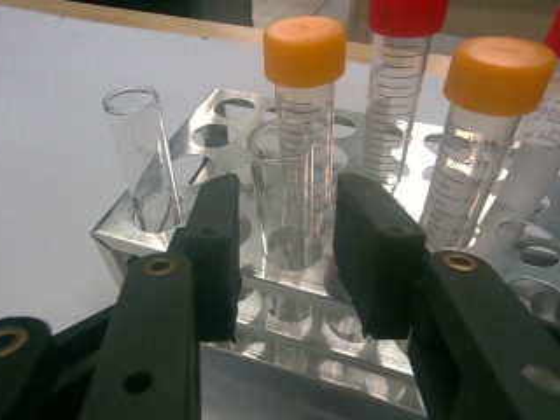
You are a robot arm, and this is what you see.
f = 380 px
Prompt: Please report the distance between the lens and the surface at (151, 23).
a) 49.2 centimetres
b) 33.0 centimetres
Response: a

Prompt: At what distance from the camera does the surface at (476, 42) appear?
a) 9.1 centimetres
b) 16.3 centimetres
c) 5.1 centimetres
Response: a

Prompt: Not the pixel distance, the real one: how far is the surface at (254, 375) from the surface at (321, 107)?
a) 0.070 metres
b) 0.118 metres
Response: b

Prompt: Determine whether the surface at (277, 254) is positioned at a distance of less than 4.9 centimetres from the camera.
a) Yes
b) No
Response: b

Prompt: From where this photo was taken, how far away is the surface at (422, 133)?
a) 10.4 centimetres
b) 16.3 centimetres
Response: b

